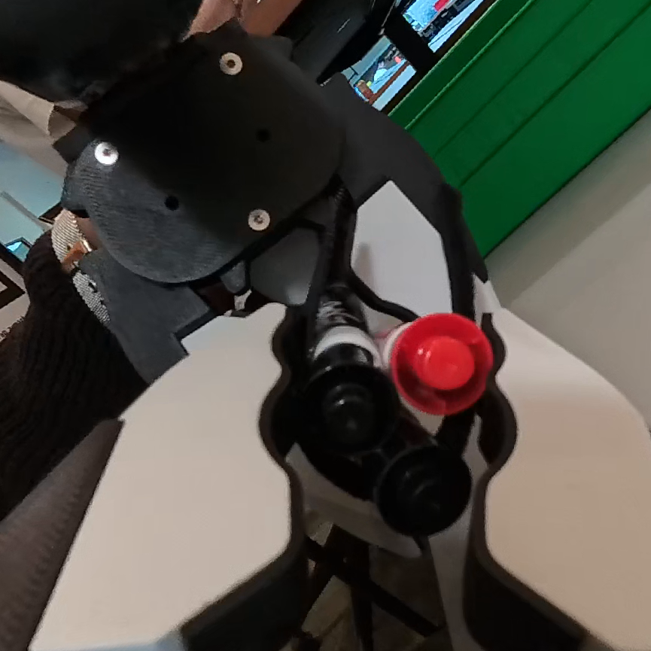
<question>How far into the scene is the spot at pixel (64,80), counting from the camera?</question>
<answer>Around 10.3 cm.</answer>
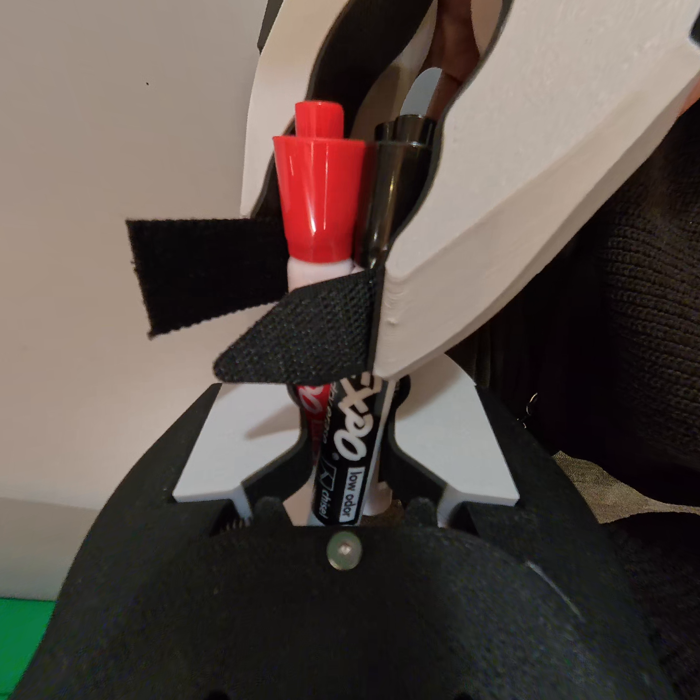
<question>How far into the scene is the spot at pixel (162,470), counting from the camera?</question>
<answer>Around 6.7 cm.</answer>
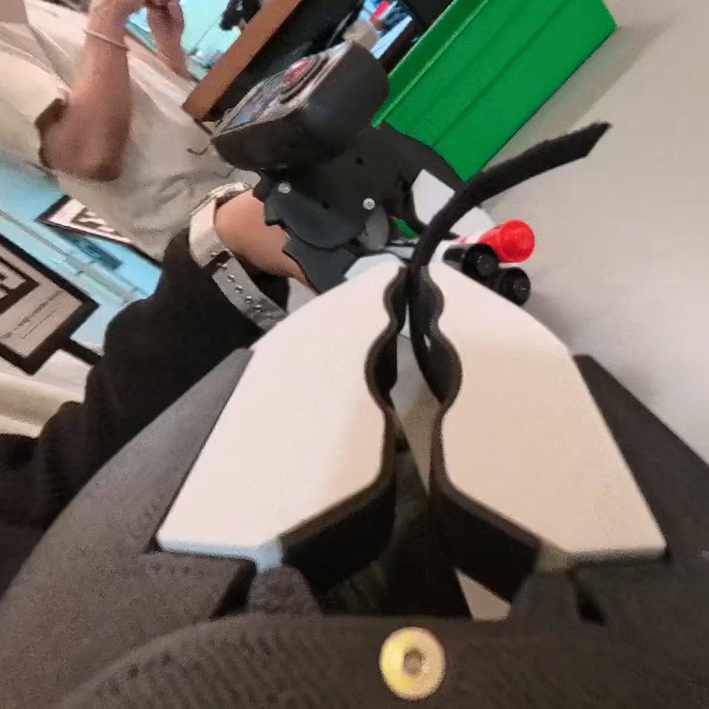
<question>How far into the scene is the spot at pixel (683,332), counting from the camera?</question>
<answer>Around 19.6 cm.</answer>
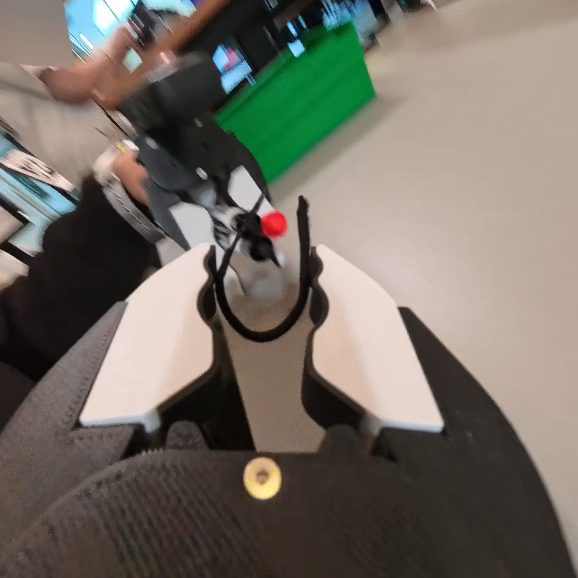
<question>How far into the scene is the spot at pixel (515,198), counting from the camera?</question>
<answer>Around 20.7 cm.</answer>
